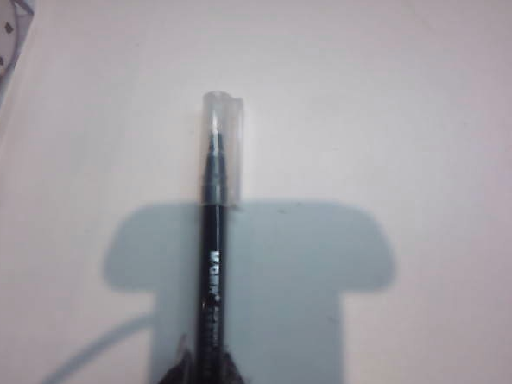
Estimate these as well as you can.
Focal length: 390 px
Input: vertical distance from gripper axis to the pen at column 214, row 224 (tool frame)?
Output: 1.7 centimeters up
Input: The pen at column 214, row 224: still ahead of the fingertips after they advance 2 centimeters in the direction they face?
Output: yes
